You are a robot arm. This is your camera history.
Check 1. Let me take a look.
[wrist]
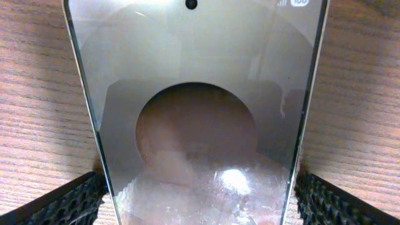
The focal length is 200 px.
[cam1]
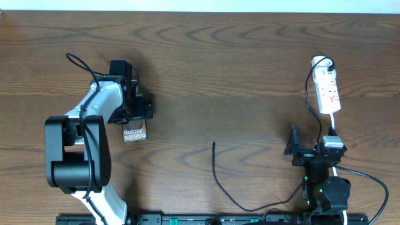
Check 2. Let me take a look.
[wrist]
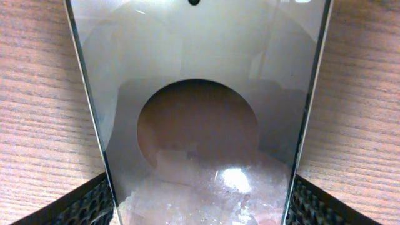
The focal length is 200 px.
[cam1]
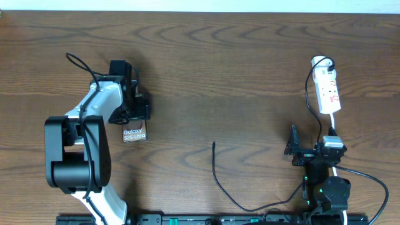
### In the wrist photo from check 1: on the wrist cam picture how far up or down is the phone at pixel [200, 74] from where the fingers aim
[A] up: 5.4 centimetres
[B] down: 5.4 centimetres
A

